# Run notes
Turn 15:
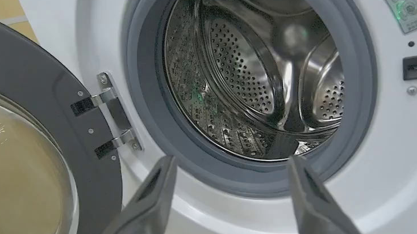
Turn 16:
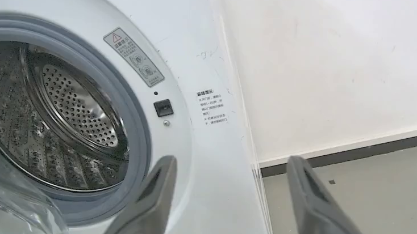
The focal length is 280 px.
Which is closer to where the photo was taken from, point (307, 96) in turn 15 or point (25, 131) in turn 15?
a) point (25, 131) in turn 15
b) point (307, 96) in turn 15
a)
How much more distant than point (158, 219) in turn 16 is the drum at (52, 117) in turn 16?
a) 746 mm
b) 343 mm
a)
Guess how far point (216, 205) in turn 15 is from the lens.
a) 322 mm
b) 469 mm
b)
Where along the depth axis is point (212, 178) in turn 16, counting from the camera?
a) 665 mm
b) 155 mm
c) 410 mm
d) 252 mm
c)
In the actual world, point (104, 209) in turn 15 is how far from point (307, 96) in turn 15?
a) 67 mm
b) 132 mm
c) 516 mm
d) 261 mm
c)
